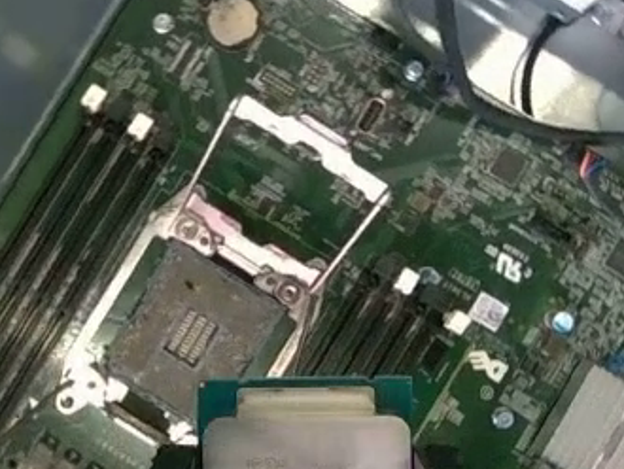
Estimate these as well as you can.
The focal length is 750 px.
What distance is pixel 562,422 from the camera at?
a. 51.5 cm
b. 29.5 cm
b
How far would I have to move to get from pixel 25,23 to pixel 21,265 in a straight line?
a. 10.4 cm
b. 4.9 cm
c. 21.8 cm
a
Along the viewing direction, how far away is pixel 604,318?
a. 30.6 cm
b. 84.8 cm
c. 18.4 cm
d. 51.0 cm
a
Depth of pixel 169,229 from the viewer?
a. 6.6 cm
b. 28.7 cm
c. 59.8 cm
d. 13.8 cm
b
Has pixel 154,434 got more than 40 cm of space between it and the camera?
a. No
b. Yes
a
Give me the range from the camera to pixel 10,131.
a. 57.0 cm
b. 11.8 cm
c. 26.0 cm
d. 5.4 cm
c
